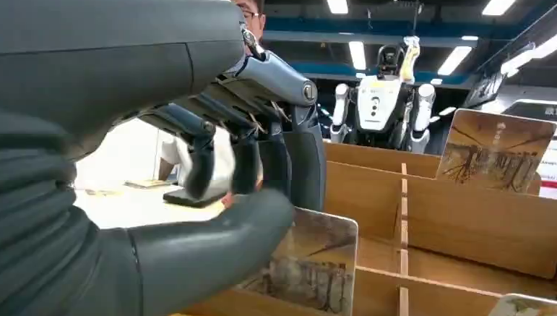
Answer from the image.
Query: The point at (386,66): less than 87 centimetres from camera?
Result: nope
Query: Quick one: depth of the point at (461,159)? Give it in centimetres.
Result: about 20.4 centimetres
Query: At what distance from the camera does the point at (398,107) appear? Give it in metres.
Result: about 1.946 metres
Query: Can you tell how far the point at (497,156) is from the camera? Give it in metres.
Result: about 0.195 metres
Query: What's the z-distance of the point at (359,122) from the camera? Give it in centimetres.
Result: about 205.0 centimetres
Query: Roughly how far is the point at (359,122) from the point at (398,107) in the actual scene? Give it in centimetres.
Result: about 25.6 centimetres
